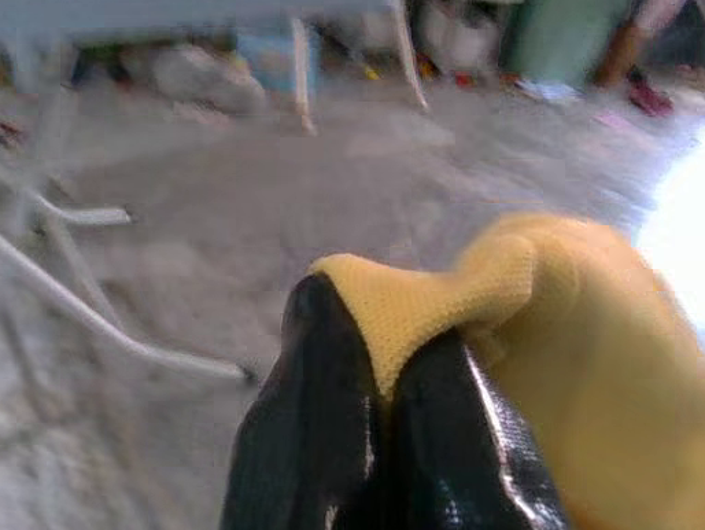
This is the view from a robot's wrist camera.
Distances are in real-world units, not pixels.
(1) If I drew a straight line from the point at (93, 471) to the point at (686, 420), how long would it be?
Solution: Around 90.8 centimetres.
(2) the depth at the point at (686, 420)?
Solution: Depth: 11.0 centimetres.
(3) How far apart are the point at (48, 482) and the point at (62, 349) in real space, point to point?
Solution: Looks like 25.1 centimetres.
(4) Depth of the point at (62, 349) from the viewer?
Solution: About 98.3 centimetres from the camera.
